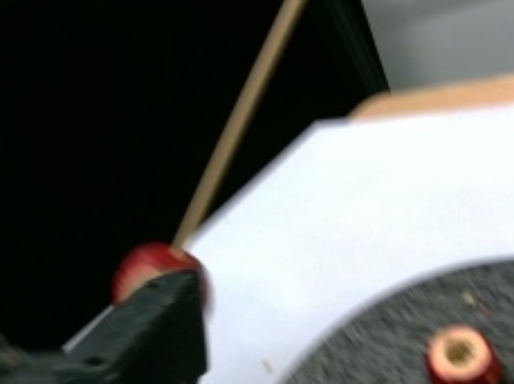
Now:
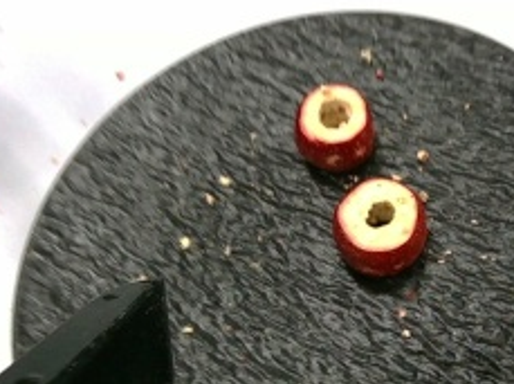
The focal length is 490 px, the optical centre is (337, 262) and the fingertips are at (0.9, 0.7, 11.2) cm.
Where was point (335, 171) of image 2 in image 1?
out of view
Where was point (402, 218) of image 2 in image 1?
out of view
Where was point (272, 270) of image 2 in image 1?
out of view
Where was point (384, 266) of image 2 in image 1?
out of view
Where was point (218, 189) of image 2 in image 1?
out of view
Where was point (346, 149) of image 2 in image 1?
[480, 380]
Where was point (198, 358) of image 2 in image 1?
out of view
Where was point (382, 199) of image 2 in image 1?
out of view
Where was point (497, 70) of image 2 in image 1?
out of view
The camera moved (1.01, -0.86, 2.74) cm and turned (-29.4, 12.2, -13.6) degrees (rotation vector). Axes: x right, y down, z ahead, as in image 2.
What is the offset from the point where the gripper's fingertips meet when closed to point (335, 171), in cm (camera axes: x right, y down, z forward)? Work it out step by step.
In image 1: out of view, so can't triangulate
Depth by eye ≈ 18.7 cm
Right of the camera = (x − centre x) × depth ÷ focal length = (335 − 337) × 18.7 ÷ 490 = -0.1 cm
Down from the camera = (y − centre y) × depth ÷ focal length = (171 − 262) × 18.7 ÷ 490 = -3.5 cm
Offset = (right, down, depth) − fingertips = (-0.1, -3.5, 18.7) − (0.9, 0.7, 11.2) = (-1.0, -4.2, 7.5) cm
Between the fingers? no
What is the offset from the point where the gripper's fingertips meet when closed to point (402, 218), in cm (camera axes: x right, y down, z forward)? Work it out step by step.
In image 1: out of view, so can't triangulate
Depth by eye ≈ 15.3 cm
Right of the camera = (x − centre x) × depth ÷ focal length = (402 − 337) × 15.3 ÷ 490 = 2.0 cm
Down from the camera = (y − centre y) × depth ÷ focal length = (218 − 262) × 15.3 ÷ 490 = -1.4 cm
Offset = (right, down, depth) − fingertips = (2.0, -1.4, 15.3) − (0.9, 0.7, 11.2) = (1.1, -2.1, 4.1) cm
Between the fingers? no
